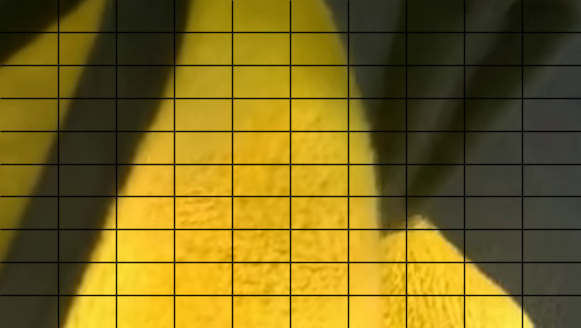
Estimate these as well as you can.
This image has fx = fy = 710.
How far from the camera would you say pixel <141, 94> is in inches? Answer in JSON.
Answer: {"estimate_in": 3.6}
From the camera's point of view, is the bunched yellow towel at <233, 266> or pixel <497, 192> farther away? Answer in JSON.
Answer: {"estimate": "pixel <497, 192>"}
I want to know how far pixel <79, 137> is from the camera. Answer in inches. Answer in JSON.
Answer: {"estimate_in": 3.5}
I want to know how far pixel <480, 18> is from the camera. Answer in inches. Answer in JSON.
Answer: {"estimate_in": 3.2}
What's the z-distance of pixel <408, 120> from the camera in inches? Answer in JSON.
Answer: {"estimate_in": 3.9}
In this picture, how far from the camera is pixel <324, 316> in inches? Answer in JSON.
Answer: {"estimate_in": 3.3}
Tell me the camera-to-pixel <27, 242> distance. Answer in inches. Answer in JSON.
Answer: {"estimate_in": 3.4}
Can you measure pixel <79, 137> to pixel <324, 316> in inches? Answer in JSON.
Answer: {"estimate_in": 1.5}
